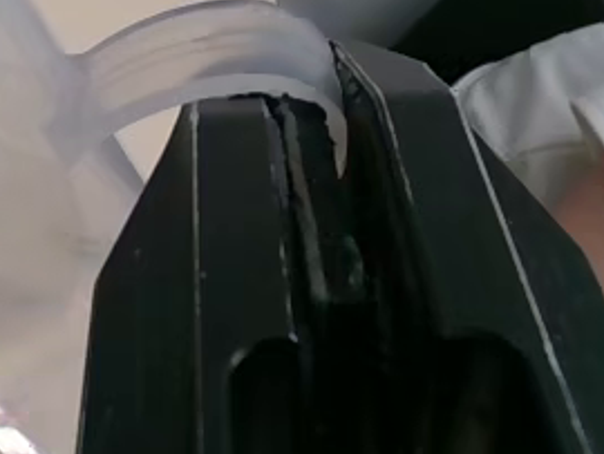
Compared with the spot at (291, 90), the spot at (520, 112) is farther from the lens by 71.7 cm.
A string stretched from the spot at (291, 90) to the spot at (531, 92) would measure 74.8 cm.
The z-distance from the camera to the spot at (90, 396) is 6.3 cm.
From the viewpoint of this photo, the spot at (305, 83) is 8.1 cm away.
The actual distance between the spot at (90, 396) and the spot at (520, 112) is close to 77.2 cm.
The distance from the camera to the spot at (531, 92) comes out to 79.3 cm.
